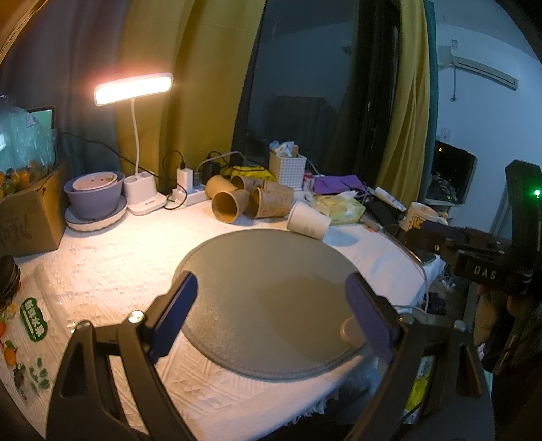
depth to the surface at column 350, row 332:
23 centimetres
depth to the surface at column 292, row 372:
19 centimetres
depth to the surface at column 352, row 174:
120 centimetres
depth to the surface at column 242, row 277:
32 centimetres
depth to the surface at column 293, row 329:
24 centimetres
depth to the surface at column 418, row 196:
103 centimetres
